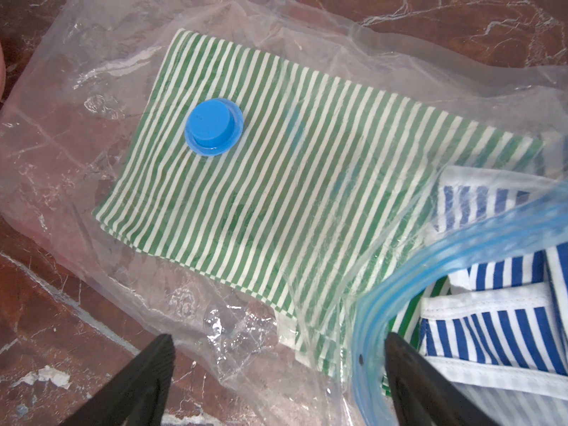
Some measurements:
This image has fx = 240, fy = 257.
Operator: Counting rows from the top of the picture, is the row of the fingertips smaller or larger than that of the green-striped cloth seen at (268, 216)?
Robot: larger
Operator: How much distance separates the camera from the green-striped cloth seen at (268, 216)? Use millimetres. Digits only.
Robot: 201
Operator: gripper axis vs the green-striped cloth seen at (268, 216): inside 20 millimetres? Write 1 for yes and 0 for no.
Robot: 1
